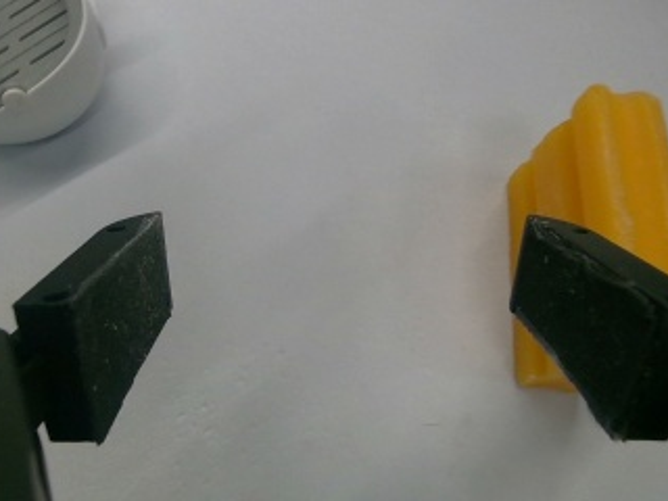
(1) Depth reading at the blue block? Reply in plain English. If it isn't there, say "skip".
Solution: skip
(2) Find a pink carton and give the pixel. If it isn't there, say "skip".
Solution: skip
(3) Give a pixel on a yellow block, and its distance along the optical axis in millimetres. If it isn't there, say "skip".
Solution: <608, 199>, 163 mm
